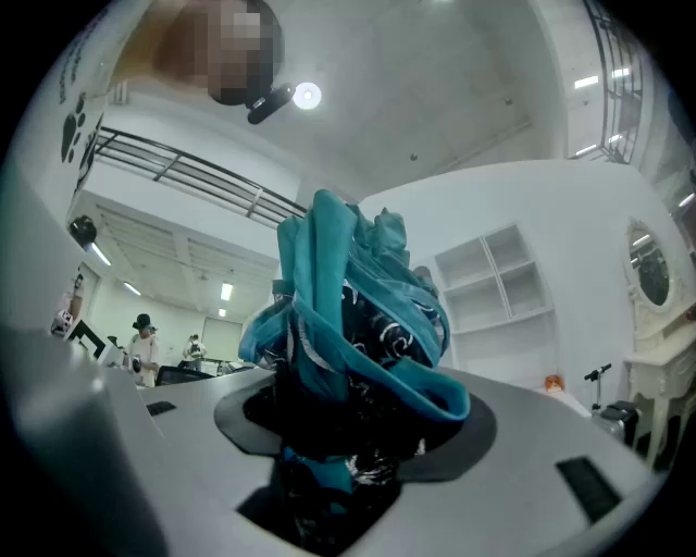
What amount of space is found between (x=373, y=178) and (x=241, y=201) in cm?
355.8

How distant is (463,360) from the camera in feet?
3.755

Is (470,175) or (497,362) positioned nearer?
(497,362)

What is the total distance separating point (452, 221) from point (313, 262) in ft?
6.403

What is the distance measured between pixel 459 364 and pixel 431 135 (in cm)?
524.4

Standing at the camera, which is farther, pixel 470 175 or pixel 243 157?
pixel 243 157

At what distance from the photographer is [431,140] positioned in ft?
11.459

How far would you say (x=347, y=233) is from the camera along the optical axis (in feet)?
0.253

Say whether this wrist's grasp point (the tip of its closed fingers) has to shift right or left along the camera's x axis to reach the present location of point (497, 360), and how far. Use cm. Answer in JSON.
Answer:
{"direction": "right", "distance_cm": 112.2}

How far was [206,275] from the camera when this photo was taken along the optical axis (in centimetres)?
286.9

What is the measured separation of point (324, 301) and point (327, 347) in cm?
1.9

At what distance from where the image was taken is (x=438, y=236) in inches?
65.29

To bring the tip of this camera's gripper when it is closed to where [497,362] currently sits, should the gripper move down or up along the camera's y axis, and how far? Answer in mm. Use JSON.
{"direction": "down", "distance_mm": 593}

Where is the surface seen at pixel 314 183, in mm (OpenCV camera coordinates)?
(-1046, -2642, 4131)

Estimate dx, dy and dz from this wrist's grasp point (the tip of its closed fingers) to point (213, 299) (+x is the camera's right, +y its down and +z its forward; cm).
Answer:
(-387.2, 52.8, 369.0)

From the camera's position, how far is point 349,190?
4524mm

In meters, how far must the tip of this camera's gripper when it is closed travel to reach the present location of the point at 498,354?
1.514

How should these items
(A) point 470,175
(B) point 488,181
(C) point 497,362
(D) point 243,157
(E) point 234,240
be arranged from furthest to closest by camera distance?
1. (D) point 243,157
2. (E) point 234,240
3. (A) point 470,175
4. (B) point 488,181
5. (C) point 497,362

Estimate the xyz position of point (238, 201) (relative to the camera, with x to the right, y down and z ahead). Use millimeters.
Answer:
(-1970, -1334, 2373)

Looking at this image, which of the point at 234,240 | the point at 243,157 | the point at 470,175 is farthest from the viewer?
the point at 243,157

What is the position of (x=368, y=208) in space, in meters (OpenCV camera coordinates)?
(0.287, -1.319, 2.935)

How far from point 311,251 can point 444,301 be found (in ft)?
4.581

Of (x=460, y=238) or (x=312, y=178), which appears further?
(x=312, y=178)

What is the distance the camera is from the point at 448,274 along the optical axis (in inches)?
57.90

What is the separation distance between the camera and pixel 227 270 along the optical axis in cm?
291.8

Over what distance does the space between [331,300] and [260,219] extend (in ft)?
10.362

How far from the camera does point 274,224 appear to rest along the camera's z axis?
273.9cm
